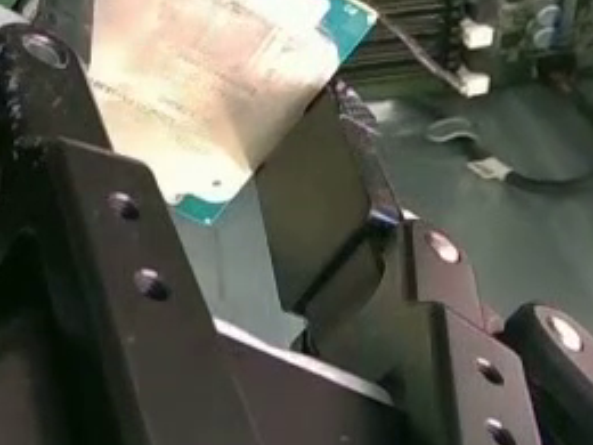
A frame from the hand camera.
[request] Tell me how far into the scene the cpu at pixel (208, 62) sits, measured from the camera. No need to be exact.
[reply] 0.14 m
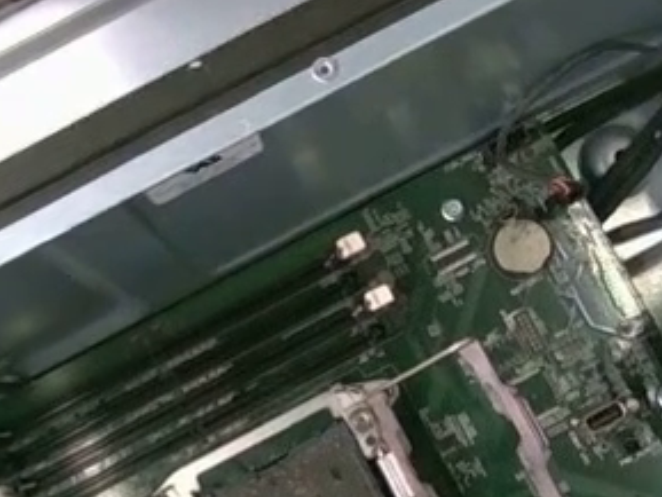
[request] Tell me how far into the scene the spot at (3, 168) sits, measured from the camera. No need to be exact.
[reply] 0.18 m
